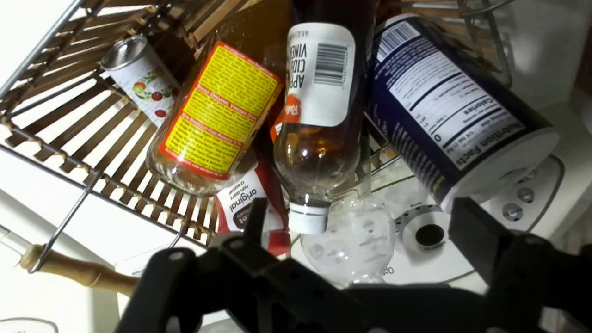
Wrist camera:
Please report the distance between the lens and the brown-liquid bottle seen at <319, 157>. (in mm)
226mm
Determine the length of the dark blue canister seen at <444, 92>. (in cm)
11.9cm
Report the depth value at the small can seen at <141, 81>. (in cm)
27.1cm
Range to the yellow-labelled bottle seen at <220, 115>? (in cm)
24.8cm
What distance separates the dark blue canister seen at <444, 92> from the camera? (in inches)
8.7in
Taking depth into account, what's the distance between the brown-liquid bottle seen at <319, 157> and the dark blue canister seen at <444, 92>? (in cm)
9.1cm
